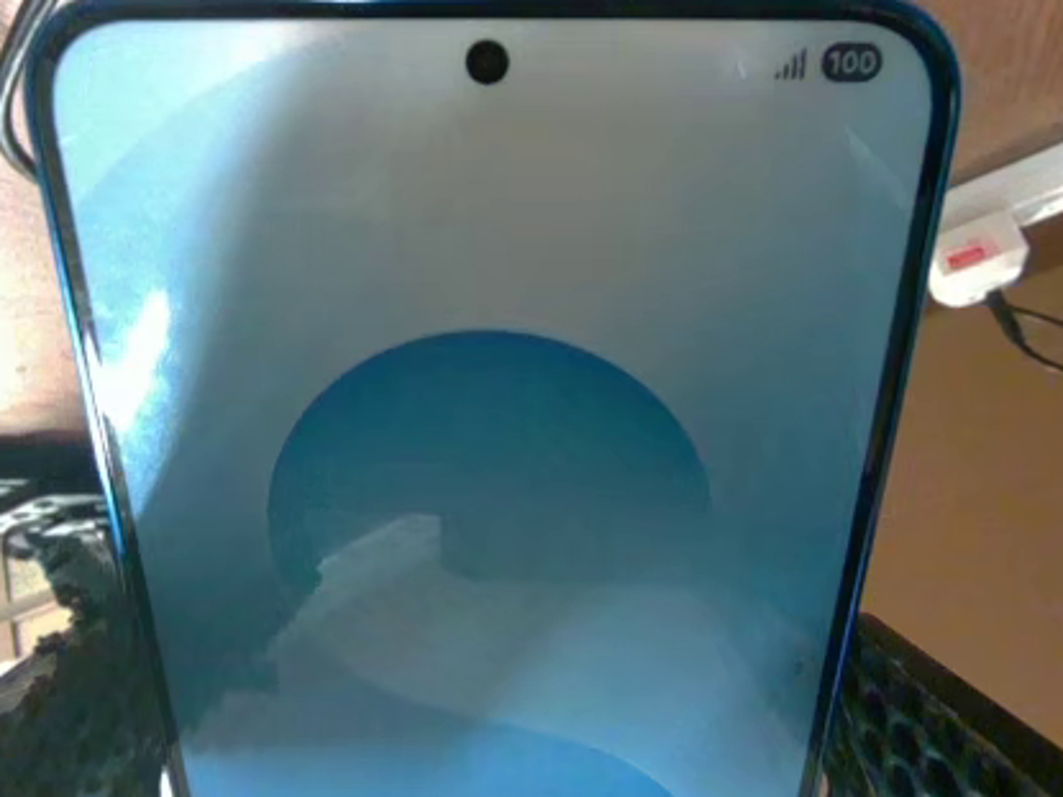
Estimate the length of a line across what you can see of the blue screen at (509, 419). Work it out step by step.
Actual size ≈ 7.4 cm
Edges: (98, 419), (877, 419)
Apparent size = 877 - 98 = 779 px
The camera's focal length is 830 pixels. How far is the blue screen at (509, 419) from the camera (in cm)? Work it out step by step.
Distance = focal length · actual size / apparent size = 830 · 7.4 / 779 = 7.9 cm
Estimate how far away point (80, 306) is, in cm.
7.5
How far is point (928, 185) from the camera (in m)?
0.07
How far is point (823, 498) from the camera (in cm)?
8.2
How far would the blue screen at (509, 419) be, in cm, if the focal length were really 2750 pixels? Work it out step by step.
Distance = focal length · actual size / apparent size = 2750 · 7.4 / 779 = 26.1 cm
